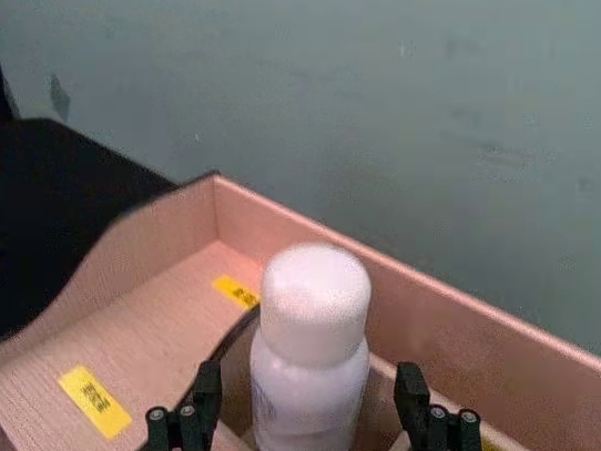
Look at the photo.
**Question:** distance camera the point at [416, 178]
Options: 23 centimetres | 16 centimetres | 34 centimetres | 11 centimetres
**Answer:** 34 centimetres

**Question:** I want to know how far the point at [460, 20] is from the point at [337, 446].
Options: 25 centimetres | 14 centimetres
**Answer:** 25 centimetres

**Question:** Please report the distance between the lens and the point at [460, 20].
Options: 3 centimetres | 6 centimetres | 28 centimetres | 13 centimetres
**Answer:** 28 centimetres

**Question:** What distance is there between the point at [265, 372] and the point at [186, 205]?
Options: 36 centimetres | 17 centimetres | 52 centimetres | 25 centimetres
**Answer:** 17 centimetres

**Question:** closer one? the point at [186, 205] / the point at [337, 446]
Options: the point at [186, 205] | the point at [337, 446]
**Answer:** the point at [337, 446]

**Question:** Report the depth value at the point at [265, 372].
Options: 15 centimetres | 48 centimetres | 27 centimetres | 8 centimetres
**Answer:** 15 centimetres

